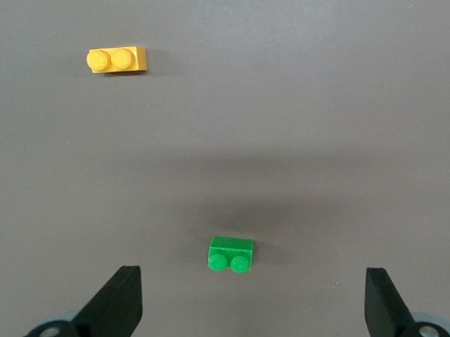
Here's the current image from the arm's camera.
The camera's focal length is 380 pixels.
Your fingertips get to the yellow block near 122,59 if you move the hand 0.194 m left, 0.128 m up and 0.341 m forward.
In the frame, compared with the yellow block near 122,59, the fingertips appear lower.
